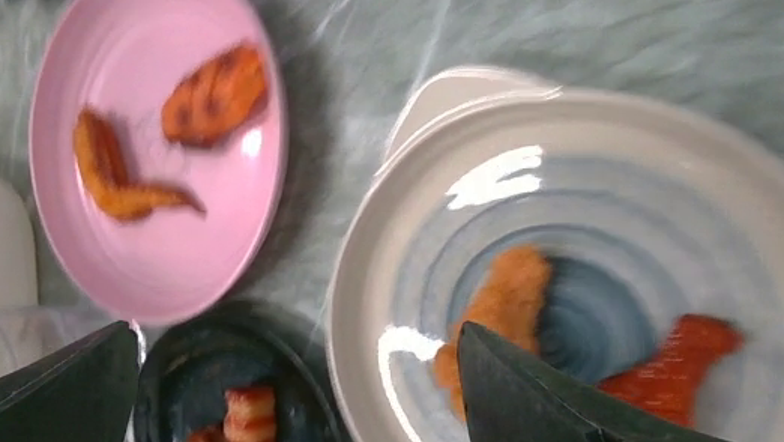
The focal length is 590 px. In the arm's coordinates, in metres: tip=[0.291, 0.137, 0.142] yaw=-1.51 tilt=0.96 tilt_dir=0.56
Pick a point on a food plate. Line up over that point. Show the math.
Food plate: at (645, 196)
Spot straight below the gripper: (468, 289)
Error right in the picture: about 0.063 m
Error up in the picture: about 0.037 m
Picture right, in the arm's axes = (cos(yaw), sin(yaw)) = (cos(-1.51), sin(-1.51)) = (0.061, -0.998)
Picture up, in the arm's axes = (-sin(yaw), cos(yaw)) = (0.998, 0.061)
Move = error right * picture right + error up * picture up = 0.063 * (0.061, -0.998) + 0.037 * (0.998, 0.061) = (0.041, -0.061) m
New position = tip + move = (0.291, 0.137) + (0.041, -0.061) = (0.332, 0.076) m
Length of the move = sqrt(0.041^2 + (-0.061)^2) = 0.073 m
Already lined up (within 0.02 m)? 0.073 >= 0.02, so no
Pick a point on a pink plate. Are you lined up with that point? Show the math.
Pink plate: at (158, 9)
Spot straight below the gripper: (468, 289)
Error right in the picture: about -0.178 m
Error up in the picture: about 0.147 m
Picture right, in the arm's axes = (cos(yaw), sin(yaw)) = (cos(-1.51), sin(-1.51)) = (0.061, -0.998)
Picture up, in the arm's axes = (-sin(yaw), cos(yaw)) = (0.998, 0.061)
Move = error right * picture right + error up * picture up = -0.178 * (0.061, -0.998) + 0.147 * (0.998, 0.061) = (0.136, 0.187) m
New position = tip + move = (0.291, 0.137) + (0.136, 0.187) = (0.427, 0.324) m
Length of the move = sqrt(0.136^2 + 0.187^2) = 0.231 m
Lined up (within 0.02 m)? 0.231 >= 0.02, so no
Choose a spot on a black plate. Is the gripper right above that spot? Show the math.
Black plate: at (235, 346)
Spot straight below the gripper: (468, 289)
Error right in the picture: about -0.126 m
Error up in the picture: about -0.037 m
Picture right, in the arm's axes = (cos(yaw), sin(yaw)) = (cos(-1.51), sin(-1.51)) = (0.061, -0.998)
Picture up, in the arm's axes = (-sin(yaw), cos(yaw)) = (0.998, 0.061)
Move = error right * picture right + error up * picture up = -0.126 * (0.061, -0.998) + (-0.037) * (0.998, 0.061) = (-0.045, 0.123) m
New position = tip + move = (0.291, 0.137) + (-0.045, 0.123) = (0.246, 0.260) m
Length of the move = sqrt((-0.045)^2 + 0.123^2) = 0.131 m
Lined up (within 0.02 m)? 0.131 >= 0.02, so no
